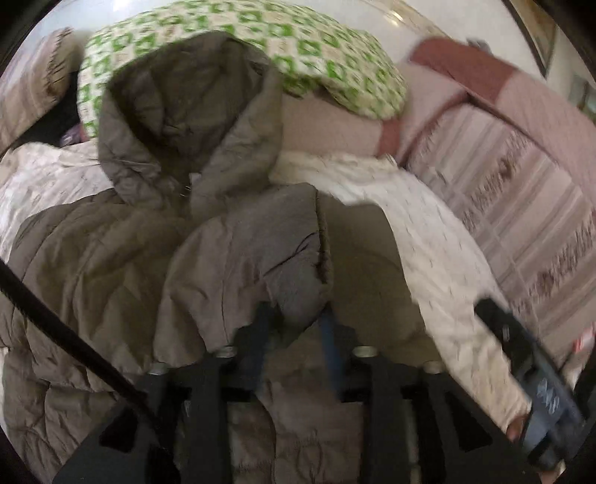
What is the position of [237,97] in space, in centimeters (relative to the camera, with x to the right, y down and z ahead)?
(-8.8, -22.6, 28.1)

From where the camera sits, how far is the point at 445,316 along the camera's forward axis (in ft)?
0.930

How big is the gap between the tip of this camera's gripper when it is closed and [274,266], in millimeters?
29

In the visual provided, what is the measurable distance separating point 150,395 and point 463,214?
2.072 ft

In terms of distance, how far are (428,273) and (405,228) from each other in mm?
100

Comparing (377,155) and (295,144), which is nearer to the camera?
(295,144)

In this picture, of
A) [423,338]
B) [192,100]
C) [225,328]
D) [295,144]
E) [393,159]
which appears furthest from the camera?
[393,159]

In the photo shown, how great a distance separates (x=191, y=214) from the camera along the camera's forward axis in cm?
25.8

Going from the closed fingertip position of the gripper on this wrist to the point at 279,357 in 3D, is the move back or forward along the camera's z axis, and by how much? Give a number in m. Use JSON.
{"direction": "forward", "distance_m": 0.052}

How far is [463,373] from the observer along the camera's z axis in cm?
21.9

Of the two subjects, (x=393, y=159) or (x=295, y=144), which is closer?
(x=295, y=144)

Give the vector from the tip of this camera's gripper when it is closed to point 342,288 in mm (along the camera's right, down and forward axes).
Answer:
(44, 3, 84)

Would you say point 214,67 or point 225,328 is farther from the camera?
point 214,67

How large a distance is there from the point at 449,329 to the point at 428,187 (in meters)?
0.415

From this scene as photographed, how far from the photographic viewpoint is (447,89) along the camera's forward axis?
1.470 ft

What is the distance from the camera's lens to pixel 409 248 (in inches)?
14.11

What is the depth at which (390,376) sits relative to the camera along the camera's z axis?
0.205 feet

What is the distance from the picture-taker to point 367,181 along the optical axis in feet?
1.555

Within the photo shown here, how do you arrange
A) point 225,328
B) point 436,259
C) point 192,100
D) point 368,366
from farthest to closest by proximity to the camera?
point 436,259, point 192,100, point 225,328, point 368,366

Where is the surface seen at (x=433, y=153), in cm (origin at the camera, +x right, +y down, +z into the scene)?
(37.9, -26.2, 51.3)

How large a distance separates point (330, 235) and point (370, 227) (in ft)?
0.186

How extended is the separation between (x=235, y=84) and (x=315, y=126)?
0.745 ft

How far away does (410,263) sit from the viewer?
333 millimetres

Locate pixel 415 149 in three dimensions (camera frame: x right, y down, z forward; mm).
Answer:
(346, -289, 559)

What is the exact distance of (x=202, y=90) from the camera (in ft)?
0.830

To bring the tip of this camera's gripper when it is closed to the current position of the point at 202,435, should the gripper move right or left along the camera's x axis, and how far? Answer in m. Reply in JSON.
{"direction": "left", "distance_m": 0.023}

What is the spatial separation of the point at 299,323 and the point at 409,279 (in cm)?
26.1
